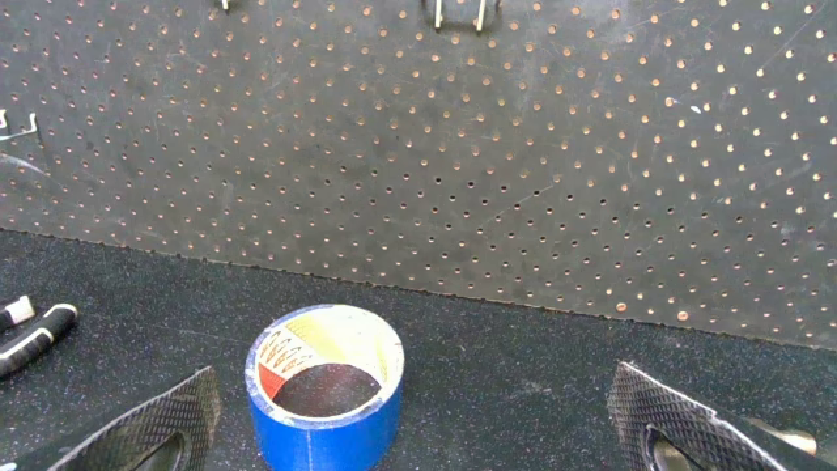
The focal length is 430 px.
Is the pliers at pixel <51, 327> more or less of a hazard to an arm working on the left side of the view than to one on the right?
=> more
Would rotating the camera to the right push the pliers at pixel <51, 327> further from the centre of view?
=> yes
